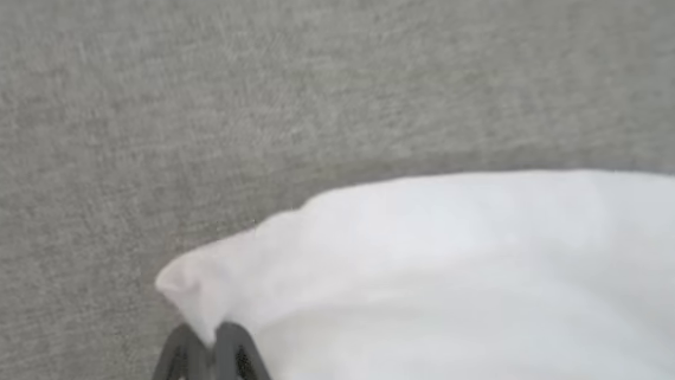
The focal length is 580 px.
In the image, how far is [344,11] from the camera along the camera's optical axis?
0.14 m

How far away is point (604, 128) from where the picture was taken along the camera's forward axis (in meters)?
0.16

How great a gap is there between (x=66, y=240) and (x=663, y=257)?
13.3cm

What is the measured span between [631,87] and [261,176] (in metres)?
0.10

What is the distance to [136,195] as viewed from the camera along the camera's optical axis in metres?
0.12

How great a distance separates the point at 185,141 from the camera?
0.403 feet

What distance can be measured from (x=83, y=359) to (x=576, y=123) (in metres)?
0.13

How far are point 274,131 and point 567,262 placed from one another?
69 mm

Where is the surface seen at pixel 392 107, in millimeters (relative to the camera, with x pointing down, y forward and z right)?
(-18, 138, 12)

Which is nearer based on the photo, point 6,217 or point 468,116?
point 6,217

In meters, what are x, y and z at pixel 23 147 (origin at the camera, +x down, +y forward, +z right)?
(-0.010, 0.113, -0.065)

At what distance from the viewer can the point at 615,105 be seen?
0.16 meters

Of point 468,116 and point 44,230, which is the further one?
point 468,116

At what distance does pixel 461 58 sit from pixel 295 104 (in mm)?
41

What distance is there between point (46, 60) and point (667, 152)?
0.486 feet

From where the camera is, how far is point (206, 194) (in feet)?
0.40

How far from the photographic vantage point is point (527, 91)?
0.15 metres

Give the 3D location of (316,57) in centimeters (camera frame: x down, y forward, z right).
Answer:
(-2.9, 13.5, -0.5)

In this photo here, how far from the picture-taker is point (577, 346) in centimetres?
13.4

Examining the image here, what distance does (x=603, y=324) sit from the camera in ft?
0.45
